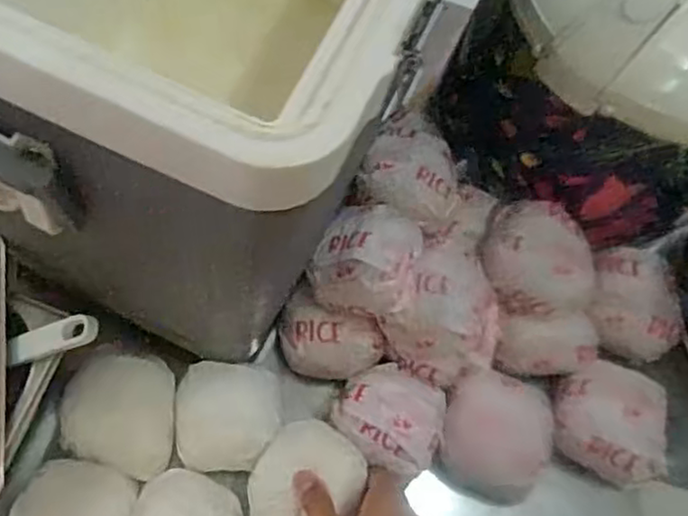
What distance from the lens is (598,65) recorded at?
475 mm

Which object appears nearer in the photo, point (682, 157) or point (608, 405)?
point (682, 157)

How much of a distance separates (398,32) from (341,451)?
12.70 inches

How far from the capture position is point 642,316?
611 millimetres

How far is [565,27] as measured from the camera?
18.94 inches

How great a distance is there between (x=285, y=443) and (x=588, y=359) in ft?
0.79

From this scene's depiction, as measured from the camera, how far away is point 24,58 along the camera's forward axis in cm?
24.8

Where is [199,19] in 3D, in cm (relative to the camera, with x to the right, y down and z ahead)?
(-14.3, -23.7, 68.3)

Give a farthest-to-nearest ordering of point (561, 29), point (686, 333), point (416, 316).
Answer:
1. point (686, 333)
2. point (416, 316)
3. point (561, 29)

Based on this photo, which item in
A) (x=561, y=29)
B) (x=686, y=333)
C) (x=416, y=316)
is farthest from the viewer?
(x=686, y=333)

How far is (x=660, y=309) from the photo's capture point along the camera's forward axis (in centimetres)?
60.9

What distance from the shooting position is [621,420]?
1.871ft

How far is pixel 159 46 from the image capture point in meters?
0.67

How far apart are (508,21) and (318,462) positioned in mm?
342

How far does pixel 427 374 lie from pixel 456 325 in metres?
0.06

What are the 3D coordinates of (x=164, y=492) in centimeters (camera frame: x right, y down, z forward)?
(-12.7, 16.5, 49.8)

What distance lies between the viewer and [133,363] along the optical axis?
0.52 m

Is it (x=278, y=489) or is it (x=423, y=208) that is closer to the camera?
(x=278, y=489)

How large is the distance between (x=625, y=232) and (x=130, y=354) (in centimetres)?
40.1

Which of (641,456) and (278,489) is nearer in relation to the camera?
(278,489)

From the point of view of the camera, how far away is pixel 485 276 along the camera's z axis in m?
0.57

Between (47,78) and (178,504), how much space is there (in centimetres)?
33.8

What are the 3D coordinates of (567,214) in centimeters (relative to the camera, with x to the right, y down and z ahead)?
(16.9, -3.5, 58.2)
